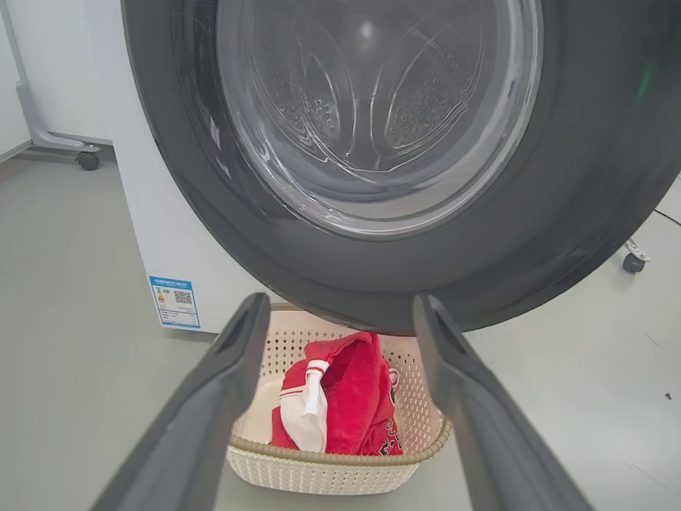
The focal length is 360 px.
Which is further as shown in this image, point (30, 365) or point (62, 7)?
point (62, 7)

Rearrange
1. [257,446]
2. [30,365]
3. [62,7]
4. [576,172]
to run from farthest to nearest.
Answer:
[62,7]
[30,365]
[257,446]
[576,172]

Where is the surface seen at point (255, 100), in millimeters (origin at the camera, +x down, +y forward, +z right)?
(-168, 399, -91)

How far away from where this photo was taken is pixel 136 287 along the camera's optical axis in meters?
0.638

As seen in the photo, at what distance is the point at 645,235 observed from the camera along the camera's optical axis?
3.719 feet

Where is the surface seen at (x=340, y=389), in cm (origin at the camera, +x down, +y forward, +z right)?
(14.7, 39.0, 0.0)

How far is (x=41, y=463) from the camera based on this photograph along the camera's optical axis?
39.2 cm

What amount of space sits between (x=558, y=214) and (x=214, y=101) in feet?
1.103

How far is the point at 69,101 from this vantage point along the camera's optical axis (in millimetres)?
916

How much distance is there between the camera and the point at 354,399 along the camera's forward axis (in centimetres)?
37.8

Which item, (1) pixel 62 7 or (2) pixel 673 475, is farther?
(1) pixel 62 7

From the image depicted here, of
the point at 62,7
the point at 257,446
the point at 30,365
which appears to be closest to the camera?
the point at 257,446

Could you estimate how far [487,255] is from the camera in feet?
0.952

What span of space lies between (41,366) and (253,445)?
36.5 centimetres

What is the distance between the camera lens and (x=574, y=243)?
24.7cm

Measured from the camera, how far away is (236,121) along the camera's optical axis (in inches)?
15.49

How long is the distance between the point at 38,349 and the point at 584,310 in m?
1.009

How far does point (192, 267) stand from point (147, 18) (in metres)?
0.298

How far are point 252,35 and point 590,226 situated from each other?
0.355m

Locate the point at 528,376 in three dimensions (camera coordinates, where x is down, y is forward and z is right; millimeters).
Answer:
(215, 623, 335)

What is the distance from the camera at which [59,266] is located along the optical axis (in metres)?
0.630

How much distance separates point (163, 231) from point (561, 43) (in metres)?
0.467

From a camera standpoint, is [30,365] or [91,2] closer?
[91,2]
